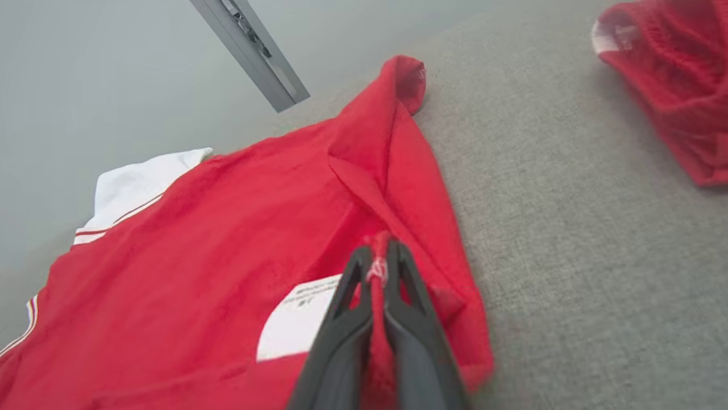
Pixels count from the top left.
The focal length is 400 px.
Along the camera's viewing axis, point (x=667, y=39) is 191 millimetres out.
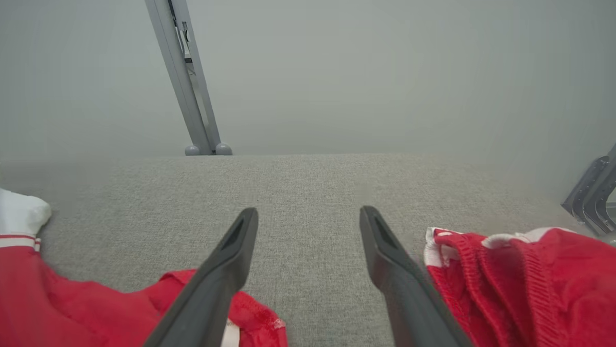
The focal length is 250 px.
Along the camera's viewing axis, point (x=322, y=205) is 247 millimetres out.
